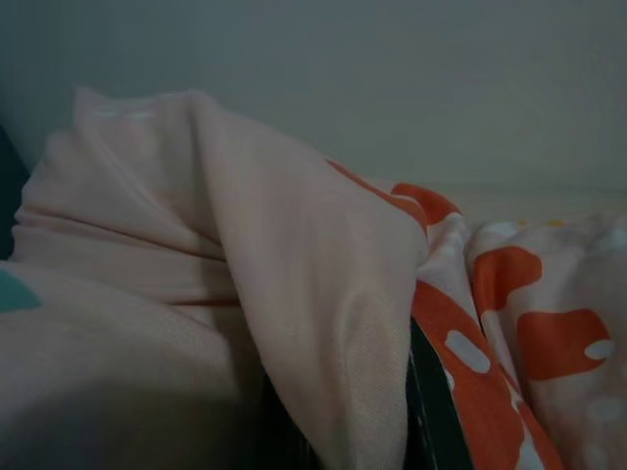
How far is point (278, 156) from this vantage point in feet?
0.290

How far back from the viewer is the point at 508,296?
134 millimetres

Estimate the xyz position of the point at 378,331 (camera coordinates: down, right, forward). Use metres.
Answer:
(0.016, 0.010, 0.065)

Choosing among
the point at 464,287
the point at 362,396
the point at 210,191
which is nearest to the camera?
the point at 362,396

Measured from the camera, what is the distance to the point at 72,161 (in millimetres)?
105

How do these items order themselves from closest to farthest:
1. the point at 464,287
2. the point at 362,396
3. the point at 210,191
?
1. the point at 362,396
2. the point at 210,191
3. the point at 464,287

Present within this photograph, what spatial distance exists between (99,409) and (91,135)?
0.071 metres

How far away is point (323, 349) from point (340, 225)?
2.5 centimetres

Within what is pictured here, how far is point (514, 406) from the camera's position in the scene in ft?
0.338

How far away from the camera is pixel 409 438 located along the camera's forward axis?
0.198 feet

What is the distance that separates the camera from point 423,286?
11.0cm

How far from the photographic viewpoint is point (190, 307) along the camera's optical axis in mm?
86

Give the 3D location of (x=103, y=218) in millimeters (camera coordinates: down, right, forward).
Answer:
(-4, -54, 100)

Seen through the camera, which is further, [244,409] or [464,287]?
[464,287]

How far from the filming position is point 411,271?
0.277 feet

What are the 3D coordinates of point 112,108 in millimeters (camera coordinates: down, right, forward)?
(-36, -59, 113)

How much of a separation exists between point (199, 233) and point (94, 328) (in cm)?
3.0

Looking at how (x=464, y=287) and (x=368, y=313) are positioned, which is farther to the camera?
(x=464, y=287)

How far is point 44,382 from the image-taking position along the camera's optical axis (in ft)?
0.224

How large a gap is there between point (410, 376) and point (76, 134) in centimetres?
10.3

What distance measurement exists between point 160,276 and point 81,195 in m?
0.034

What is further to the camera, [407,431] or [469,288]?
[469,288]

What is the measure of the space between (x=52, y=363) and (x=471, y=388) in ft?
0.290
